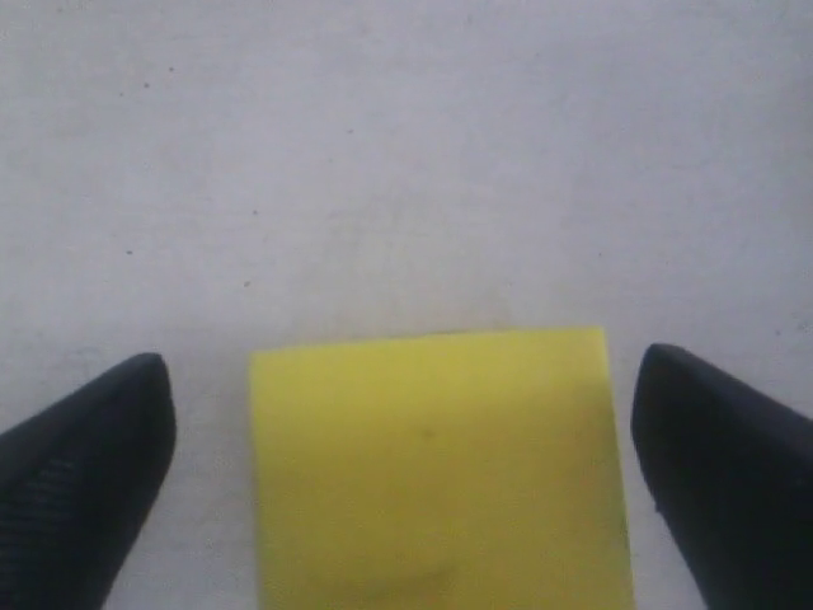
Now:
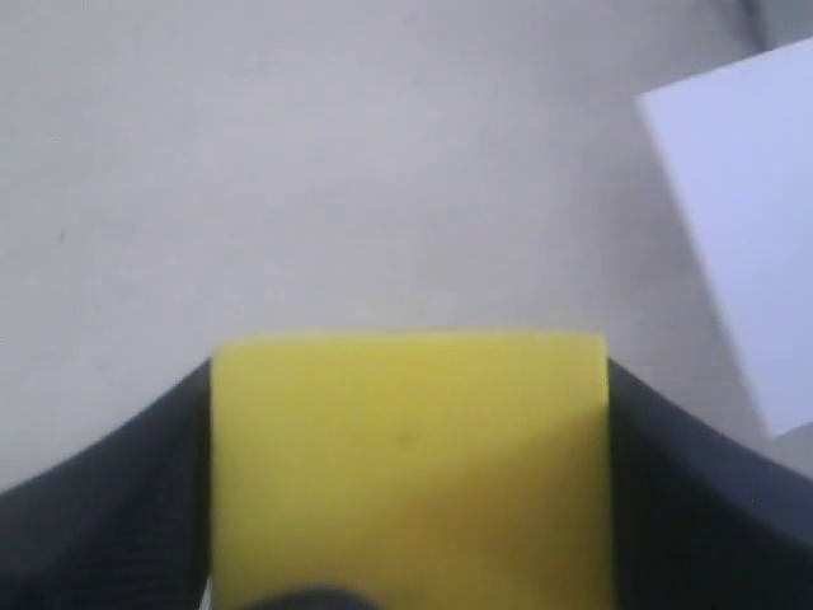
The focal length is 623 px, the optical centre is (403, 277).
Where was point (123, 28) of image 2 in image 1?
out of view
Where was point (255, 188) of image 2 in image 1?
out of view
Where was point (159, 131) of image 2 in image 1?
out of view
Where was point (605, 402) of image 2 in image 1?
moved
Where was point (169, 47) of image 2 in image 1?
out of view
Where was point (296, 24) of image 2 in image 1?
out of view
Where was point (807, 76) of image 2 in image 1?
out of view
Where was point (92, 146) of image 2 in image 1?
out of view
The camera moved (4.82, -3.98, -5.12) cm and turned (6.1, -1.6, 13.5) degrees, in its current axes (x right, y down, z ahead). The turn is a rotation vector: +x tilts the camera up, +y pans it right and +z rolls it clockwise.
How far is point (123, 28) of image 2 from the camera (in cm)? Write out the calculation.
Match in image 1: out of view, so can't triangulate
Depth by eye: about 25.7 cm
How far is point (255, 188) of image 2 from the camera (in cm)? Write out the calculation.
Match in image 1: out of view, so can't triangulate
Depth by eye: about 24.0 cm
